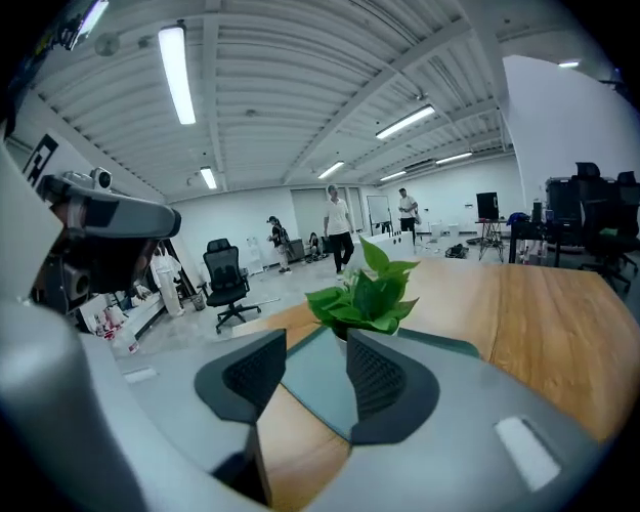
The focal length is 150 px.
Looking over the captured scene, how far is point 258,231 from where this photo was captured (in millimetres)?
4760

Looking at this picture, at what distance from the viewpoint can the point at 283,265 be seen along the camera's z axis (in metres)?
4.32

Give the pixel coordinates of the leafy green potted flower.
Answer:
(366,293)

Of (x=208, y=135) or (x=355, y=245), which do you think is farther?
(x=355, y=245)

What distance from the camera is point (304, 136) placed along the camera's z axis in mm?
2635

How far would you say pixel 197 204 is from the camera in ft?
12.58

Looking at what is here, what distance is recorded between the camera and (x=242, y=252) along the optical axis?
458.8 cm

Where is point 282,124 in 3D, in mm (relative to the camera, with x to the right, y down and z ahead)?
(-641, -2236, 2113)

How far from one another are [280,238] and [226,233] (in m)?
1.84

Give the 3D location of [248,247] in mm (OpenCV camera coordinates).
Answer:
(-2284, -277, 4658)

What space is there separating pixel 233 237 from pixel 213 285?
2.89 meters

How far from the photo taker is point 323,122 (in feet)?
7.39

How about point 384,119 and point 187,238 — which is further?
point 187,238

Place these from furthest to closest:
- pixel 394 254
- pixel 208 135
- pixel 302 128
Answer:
pixel 394 254
pixel 302 128
pixel 208 135

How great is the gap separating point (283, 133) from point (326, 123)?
2.675 ft

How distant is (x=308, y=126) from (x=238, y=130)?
1.24 meters

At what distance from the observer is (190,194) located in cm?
355.9

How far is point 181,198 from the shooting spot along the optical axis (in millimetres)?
3457
